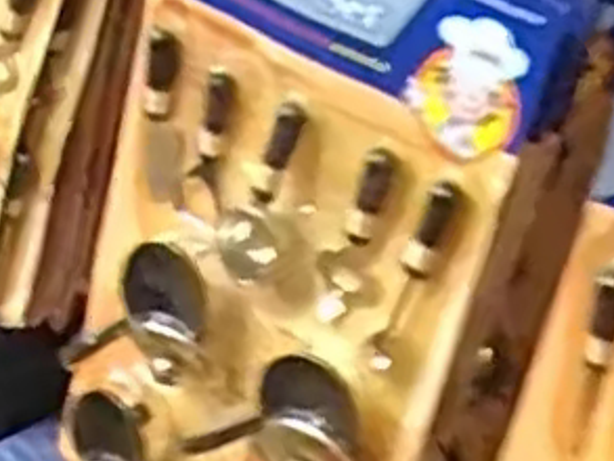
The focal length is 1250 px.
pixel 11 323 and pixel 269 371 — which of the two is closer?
pixel 269 371

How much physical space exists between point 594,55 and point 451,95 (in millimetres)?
82

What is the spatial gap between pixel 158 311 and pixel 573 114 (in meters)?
0.301

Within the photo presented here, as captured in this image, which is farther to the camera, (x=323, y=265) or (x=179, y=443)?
(x=179, y=443)

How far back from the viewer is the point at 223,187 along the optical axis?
78.0 centimetres

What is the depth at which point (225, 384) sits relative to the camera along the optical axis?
84.2cm

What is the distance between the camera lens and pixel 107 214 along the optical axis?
0.910 meters

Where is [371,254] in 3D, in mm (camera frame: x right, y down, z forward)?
(38, 14, 748)

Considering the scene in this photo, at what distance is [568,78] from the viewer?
69.4 cm

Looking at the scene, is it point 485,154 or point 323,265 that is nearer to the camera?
point 485,154

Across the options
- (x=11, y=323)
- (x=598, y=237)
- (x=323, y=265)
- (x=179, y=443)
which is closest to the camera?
(x=598, y=237)

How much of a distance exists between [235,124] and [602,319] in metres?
0.250

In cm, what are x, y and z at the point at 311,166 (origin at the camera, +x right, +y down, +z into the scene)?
(0.2, -3.9, 75.8)

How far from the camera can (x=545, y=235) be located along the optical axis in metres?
0.778

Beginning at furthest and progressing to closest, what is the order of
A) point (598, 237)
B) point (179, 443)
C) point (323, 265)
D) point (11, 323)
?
point (11, 323) > point (179, 443) > point (323, 265) > point (598, 237)

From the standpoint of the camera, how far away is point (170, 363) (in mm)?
842

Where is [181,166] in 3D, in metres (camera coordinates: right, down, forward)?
(-0.083, -0.043, 0.827)

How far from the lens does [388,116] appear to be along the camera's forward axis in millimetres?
732

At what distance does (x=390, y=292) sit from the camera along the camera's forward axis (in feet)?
2.471

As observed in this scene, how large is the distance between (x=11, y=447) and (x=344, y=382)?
0.572m

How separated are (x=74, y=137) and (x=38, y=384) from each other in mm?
428

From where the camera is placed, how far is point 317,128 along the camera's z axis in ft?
2.477

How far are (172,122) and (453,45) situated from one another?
8.45 inches
